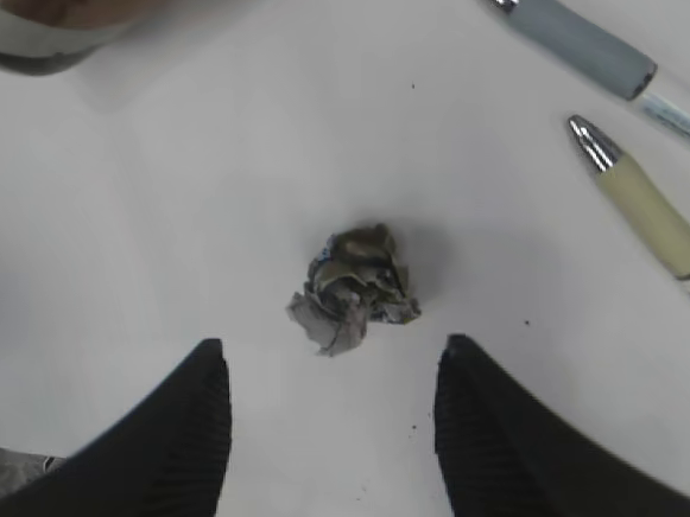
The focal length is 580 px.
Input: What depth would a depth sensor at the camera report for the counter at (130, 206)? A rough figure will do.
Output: The estimated depth of the counter at (130, 206) from the camera is 0.19 m.
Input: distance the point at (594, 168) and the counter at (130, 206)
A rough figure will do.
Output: The direct distance between the point at (594, 168) and the counter at (130, 206) works out to 0.14 m.
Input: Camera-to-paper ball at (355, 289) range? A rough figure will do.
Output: The estimated depth of the paper ball at (355, 289) from the camera is 0.16 m.
